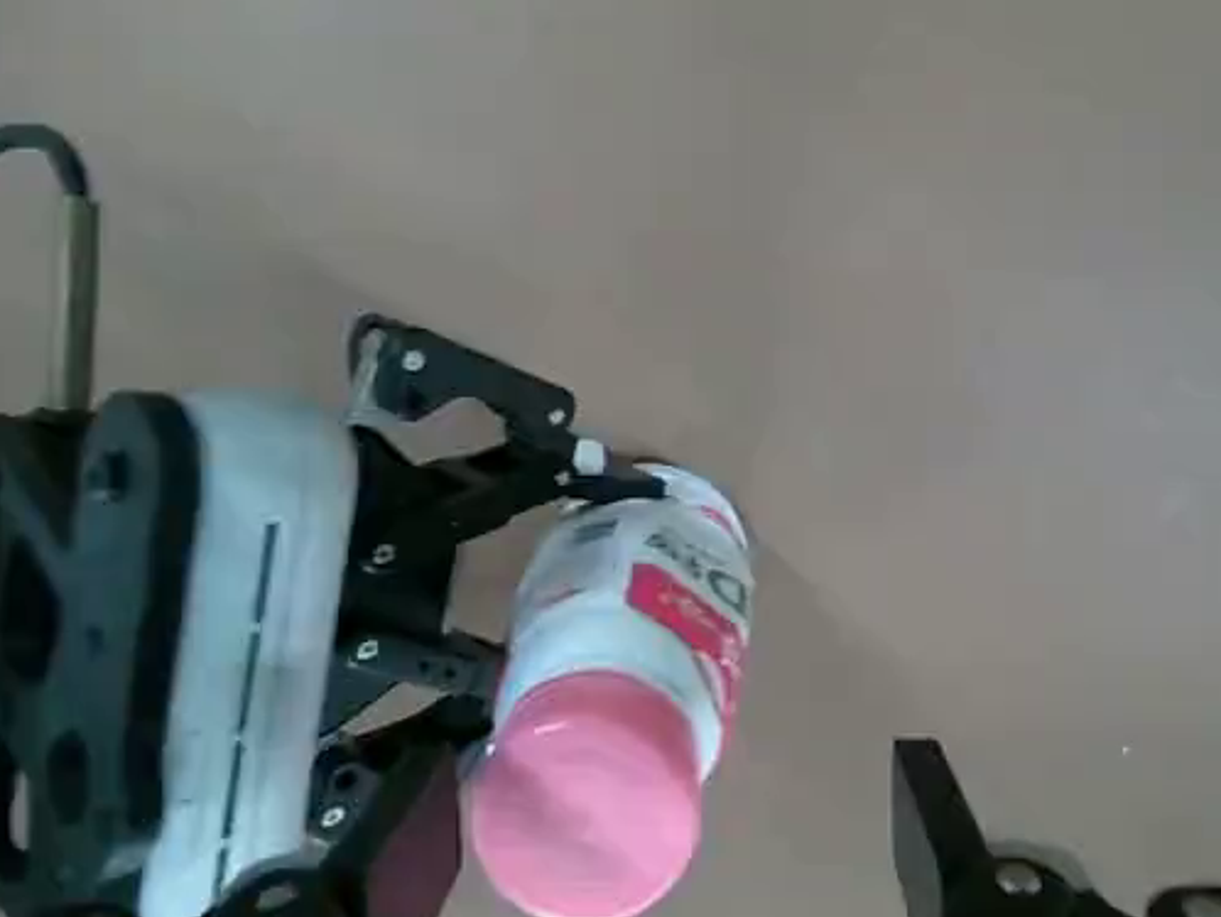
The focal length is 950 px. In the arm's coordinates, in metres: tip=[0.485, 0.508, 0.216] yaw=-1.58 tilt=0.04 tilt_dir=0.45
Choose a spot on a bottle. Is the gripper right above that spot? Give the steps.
Bottle: pixel (614, 714)
Spot straight below the gripper: (682, 762)
Gap right in the picture ~ -0.011 m
Gap up in the picture ~ 0.008 m
Picture right, in the arm's axes = (cos(yaw), sin(yaw)) = (cos(-1.58), sin(-1.58)) = (-0.009, -1.000)
Picture up, in the arm's axes = (-sin(yaw), cos(yaw)) = (1.000, -0.009)
Move = gap right * picture right + gap up * picture up = -0.011 * (-0.009, -1.000) + 0.008 * (1.000, -0.009) = (0.008, 0.011) m
Goal = tip + move = (0.485, 0.508) + (0.008, 0.011) = (0.493, 0.519) m
Length of the move = sqrt(0.008**2 + 0.011**2) = 0.014 m
Lined up (within 0.02 m)? 0.014 < 0.02, so yes
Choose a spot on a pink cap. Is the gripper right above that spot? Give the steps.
Pink cap: pixel (587, 800)
Spot straight below the gripper: (682, 762)
Gap right in the picture ~ -0.015 m
Gap up in the picture ~ -0.003 m
Picture right, in the arm's axes = (cos(yaw), sin(yaw)) = (cos(-1.58), sin(-1.58)) = (-0.009, -1.000)
Picture up, in the arm's axes = (-sin(yaw), cos(yaw)) = (1.000, -0.009)
Move = gap right * picture right + gap up * picture up = -0.015 * (-0.009, -1.000) + (-0.003) * (1.000, -0.009) = (-0.003, 0.015) m
Goal = tip + move = (0.485, 0.508) + (-0.003, 0.015) = (0.482, 0.523) m
Length of the move = sqrt((-0.003)**2 + 0.015**2) = 0.015 m
Lined up (within 0.02 m)? 0.015 < 0.02, so yes
